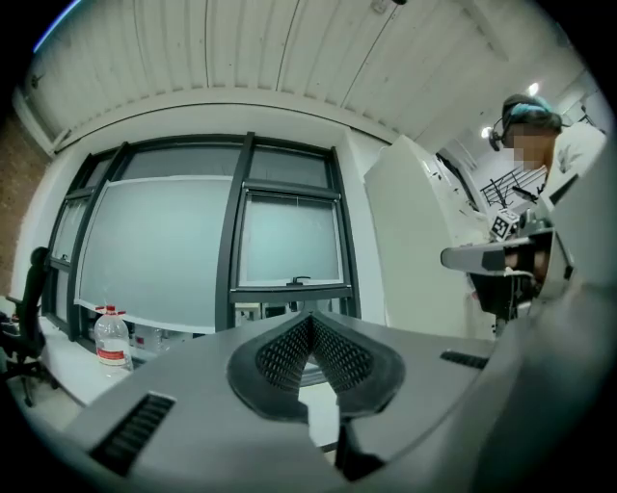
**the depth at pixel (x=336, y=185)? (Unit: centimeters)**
I'd say 136.5 centimeters.

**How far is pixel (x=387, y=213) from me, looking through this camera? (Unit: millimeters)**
787 millimeters.

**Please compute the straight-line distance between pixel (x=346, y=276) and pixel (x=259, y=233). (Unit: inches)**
approx 28.9 inches

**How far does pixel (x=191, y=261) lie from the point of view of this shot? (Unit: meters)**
It's 0.840 meters away.

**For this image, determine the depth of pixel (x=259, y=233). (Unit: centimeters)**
Maybe 106.3 centimeters.

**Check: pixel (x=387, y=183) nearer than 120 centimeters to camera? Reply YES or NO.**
YES

